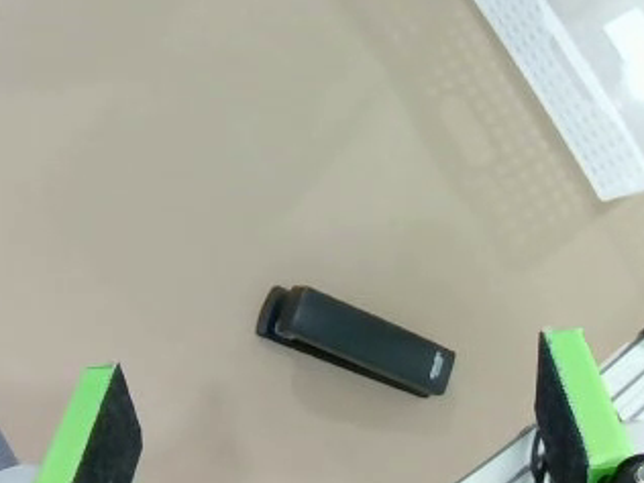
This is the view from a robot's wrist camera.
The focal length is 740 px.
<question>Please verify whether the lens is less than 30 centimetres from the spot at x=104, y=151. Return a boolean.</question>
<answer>false</answer>
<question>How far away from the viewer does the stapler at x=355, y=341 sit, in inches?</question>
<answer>about 16.7 inches</answer>
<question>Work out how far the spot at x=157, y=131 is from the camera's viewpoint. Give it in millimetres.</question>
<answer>about 461 millimetres</answer>
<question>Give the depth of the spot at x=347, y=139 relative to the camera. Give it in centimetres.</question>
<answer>about 49.5 centimetres</answer>
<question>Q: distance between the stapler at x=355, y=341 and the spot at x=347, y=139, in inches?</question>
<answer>about 5.7 inches</answer>
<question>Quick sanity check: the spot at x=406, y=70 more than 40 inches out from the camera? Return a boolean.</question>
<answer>false</answer>
